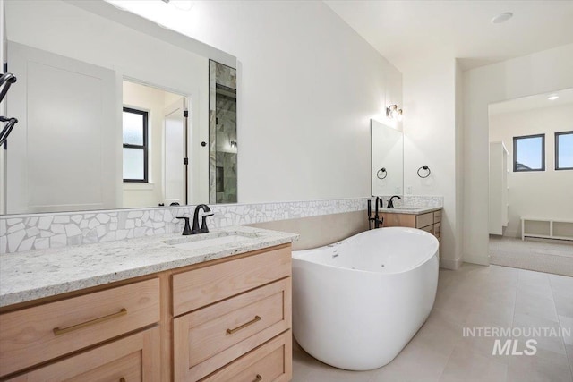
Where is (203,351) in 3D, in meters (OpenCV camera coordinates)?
(-0.31, 0.60, 1.02)

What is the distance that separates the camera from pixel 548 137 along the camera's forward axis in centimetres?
536

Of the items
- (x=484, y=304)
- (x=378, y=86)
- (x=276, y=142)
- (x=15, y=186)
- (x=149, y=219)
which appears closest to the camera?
(x=15, y=186)

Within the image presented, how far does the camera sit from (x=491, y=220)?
5.38 meters

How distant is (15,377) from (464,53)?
4.69 metres

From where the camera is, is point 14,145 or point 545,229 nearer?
point 14,145

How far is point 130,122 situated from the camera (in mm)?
1367

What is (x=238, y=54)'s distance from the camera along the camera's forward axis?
1.85 m

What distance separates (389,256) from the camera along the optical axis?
2.87 meters

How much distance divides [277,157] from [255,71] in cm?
64

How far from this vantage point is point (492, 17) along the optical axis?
9.18 feet

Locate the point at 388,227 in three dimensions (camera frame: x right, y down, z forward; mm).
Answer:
(1149, 415, 3082)

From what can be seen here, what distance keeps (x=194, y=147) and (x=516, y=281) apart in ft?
12.4

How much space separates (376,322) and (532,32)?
3692mm

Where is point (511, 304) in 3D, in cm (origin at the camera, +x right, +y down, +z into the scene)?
(210, 106, 255)

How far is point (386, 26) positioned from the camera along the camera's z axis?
2.96 m

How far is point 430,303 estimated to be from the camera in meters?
2.17

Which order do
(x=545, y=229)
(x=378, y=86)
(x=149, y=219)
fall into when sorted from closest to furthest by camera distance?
(x=149, y=219), (x=378, y=86), (x=545, y=229)

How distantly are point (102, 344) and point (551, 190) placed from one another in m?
7.33

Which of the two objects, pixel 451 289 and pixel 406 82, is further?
pixel 406 82

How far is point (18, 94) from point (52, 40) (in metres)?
0.27

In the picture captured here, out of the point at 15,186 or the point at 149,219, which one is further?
the point at 149,219

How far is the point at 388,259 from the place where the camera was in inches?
112
